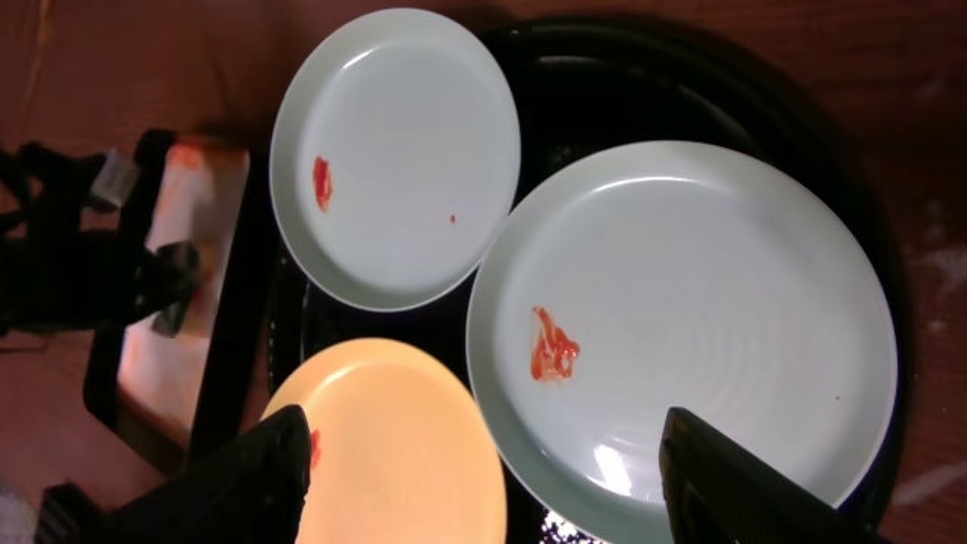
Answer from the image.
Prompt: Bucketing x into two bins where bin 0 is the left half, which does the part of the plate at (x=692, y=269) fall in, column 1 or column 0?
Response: column 1

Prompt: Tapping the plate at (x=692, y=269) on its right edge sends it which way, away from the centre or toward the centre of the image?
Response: toward the centre

